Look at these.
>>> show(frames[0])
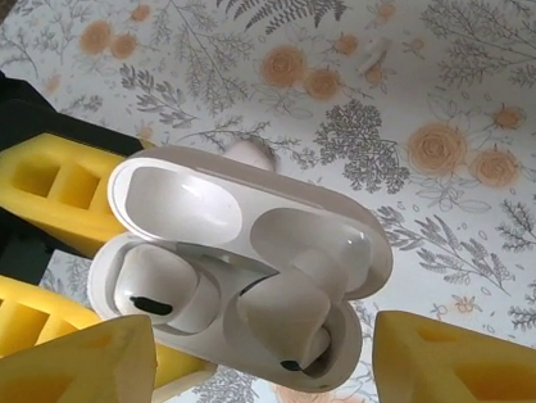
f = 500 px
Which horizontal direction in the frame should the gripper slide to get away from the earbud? right
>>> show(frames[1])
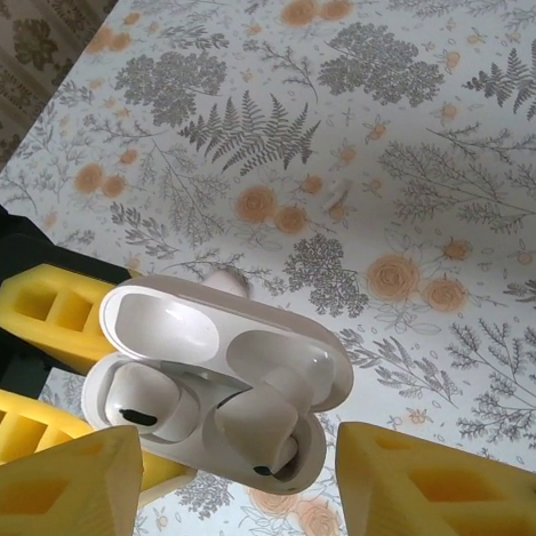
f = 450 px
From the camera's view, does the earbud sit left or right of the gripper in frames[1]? left
